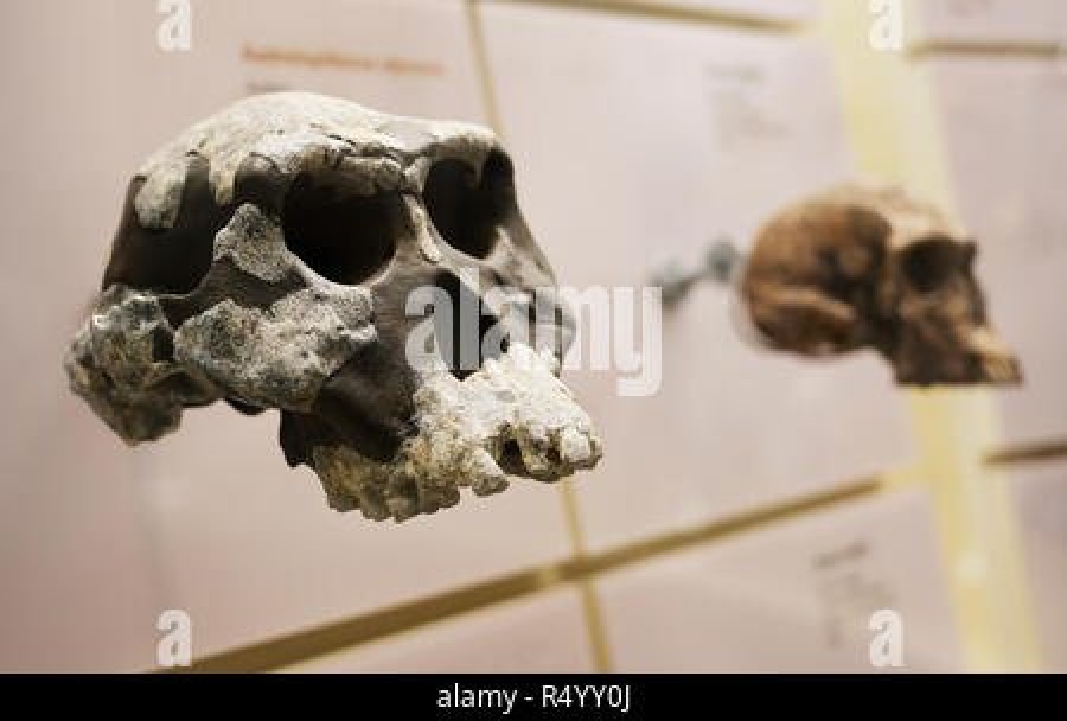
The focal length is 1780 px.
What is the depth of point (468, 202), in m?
0.588
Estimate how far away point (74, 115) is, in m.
0.620
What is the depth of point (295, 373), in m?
0.528
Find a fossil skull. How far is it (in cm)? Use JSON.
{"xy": [328, 302], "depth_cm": 53.5}
